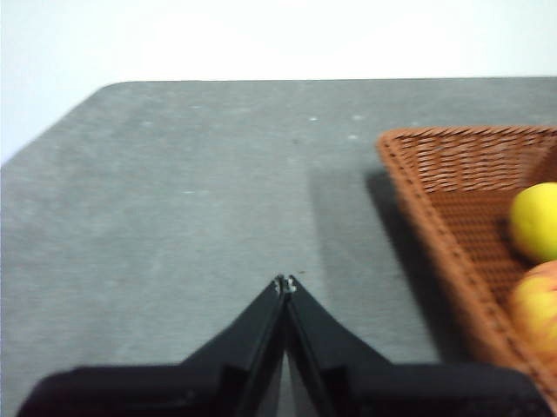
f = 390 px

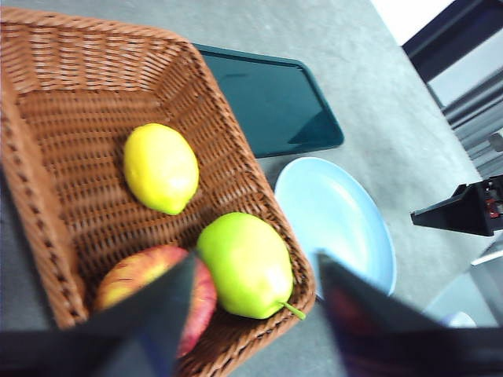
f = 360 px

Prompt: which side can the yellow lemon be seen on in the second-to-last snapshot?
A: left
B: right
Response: B: right

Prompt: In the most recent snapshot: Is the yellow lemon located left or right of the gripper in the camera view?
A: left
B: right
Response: A: left

